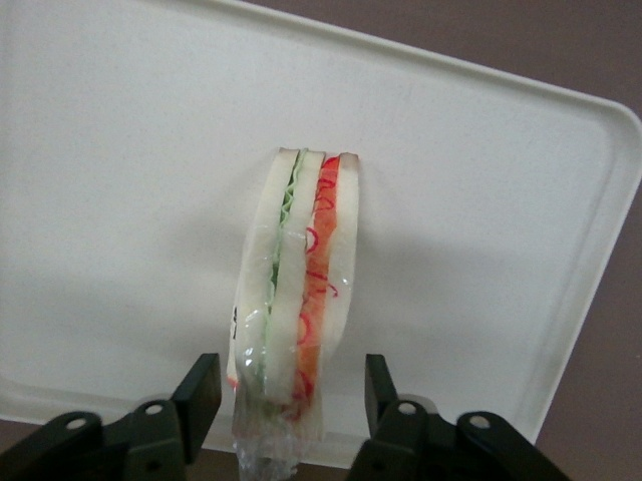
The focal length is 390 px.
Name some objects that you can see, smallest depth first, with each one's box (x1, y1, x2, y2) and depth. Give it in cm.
1. plastic wrapped sandwich: [228, 148, 358, 481]; 15.4 cm
2. white tray: [0, 0, 642, 466]; 21.6 cm

